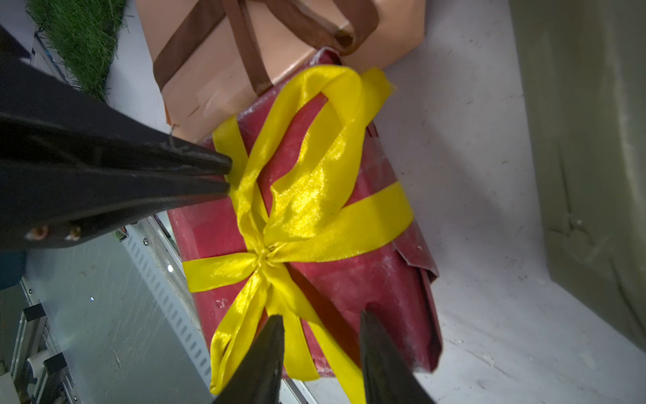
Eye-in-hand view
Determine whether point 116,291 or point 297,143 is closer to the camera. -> point 297,143
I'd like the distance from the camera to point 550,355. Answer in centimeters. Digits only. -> 13.2
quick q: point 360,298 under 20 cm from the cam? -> yes
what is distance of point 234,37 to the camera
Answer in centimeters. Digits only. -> 12.4
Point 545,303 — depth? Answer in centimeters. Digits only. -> 13.1
